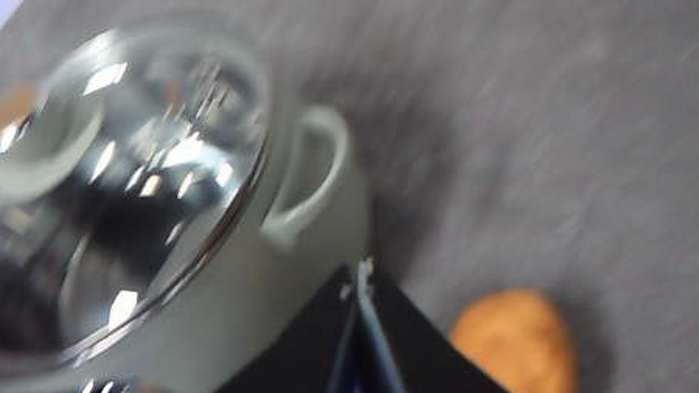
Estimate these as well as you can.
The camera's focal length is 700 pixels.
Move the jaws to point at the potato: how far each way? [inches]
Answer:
2.9 in right, then 5.1 in down
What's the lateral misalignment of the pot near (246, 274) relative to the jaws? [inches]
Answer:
2.1 in left
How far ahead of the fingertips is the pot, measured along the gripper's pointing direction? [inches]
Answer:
6.8 in
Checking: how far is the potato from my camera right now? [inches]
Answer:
12.5 in
